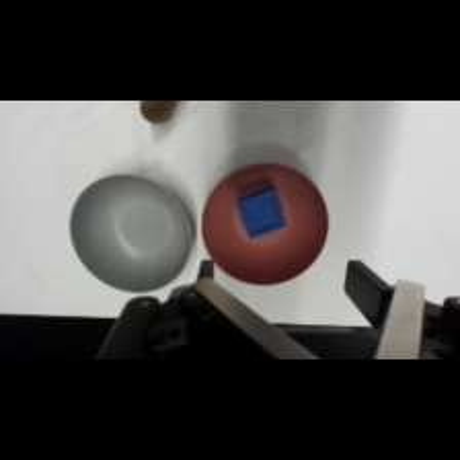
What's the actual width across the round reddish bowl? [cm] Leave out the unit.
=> 17.2
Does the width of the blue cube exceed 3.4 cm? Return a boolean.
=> True
